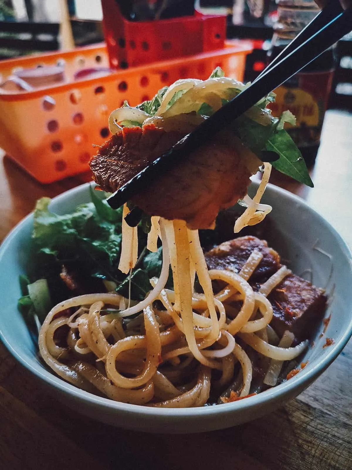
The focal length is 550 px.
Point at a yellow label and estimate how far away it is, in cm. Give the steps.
Pixel: (297, 106)
Edges: (274, 92), (319, 119)
Size in the image = √((319 − 274)² + (119 − 92)²) = 52 px
Real size ≈ 3.8 cm
Depth = focal length × real size ÷ size in the image = 550 × 3.8 ÷ 52 = 40.2 cm
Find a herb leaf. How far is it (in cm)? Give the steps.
Pixel: (288, 157)
Edges: (273, 134), (310, 187)
Size in the image = √((310 − 273)² + (187 − 134)²) = 65 px
Real size ≈ 2.6 cm
Depth = focal length × real size ÷ size in the image = 550 × 2.6 ÷ 65 = 22.0 cm
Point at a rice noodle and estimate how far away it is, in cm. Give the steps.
Pixel: (157, 284)
Edges: (133, 314), (163, 224)
Size in the image = √((163 − 133)² + (314 − 224)²) = 95 px
Real size ≈ 4.2 cm
Depth = focal length × real size ÷ size in the image = 550 × 4.2 ÷ 95 = 24.3 cm
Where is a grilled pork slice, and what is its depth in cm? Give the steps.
Pixel: (181, 181)
Edges: (91, 160), (247, 185)
Size in the image = √((247 − 91)² + (185 − 160)²) = 158 px
Real size ≈ 6.0 cm
Depth = focal length × real size ÷ size in the image = 550 × 6.0 ÷ 158 = 20.9 cm
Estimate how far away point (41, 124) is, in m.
0.397
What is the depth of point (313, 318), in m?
0.274
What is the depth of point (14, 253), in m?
0.285
